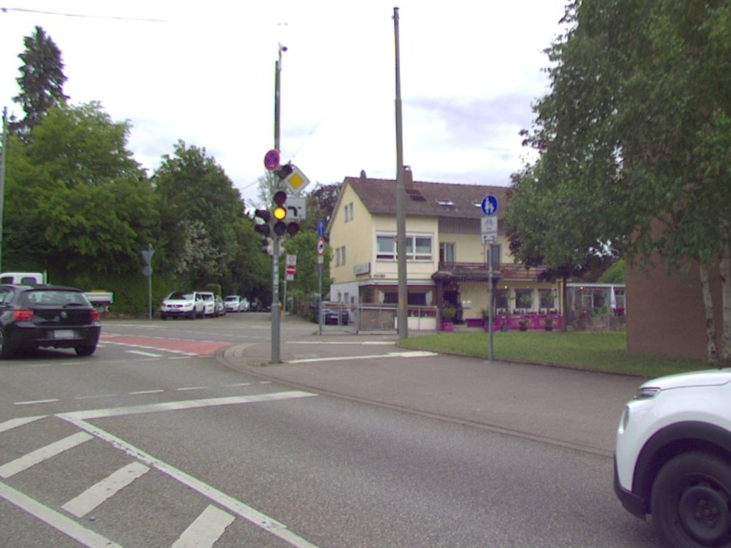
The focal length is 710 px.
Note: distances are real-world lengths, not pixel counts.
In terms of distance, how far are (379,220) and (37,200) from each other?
1900 centimetres

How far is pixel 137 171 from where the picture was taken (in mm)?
42639

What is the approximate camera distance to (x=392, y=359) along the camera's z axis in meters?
14.9

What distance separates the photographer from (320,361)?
1461 centimetres

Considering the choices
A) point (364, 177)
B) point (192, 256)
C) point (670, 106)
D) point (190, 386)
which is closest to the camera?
point (670, 106)

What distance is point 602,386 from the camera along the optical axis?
10400 mm

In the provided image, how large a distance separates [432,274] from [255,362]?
105 feet

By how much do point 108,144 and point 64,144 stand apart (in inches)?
90.8

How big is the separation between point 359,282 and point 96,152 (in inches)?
684

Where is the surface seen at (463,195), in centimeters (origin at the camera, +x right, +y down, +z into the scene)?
(728, -563, 5146)

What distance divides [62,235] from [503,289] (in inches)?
1087

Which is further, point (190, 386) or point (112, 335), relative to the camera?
point (112, 335)

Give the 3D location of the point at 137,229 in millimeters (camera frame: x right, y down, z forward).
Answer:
(-12537, -2414, 40806)

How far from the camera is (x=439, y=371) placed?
41.6ft

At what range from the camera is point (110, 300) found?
117 feet

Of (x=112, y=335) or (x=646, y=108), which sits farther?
(x=112, y=335)

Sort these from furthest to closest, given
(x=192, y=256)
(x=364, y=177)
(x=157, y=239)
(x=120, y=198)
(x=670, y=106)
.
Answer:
1. (x=364, y=177)
2. (x=192, y=256)
3. (x=157, y=239)
4. (x=120, y=198)
5. (x=670, y=106)

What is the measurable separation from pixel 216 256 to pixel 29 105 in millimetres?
22401

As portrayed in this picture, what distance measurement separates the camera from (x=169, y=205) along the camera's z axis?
50.9 m

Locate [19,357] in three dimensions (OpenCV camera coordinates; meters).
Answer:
(-6.08, 1.43, 13.27)

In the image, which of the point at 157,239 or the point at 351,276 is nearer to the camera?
the point at 157,239

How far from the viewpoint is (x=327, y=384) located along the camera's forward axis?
11216 mm

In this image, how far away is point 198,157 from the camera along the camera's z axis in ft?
164
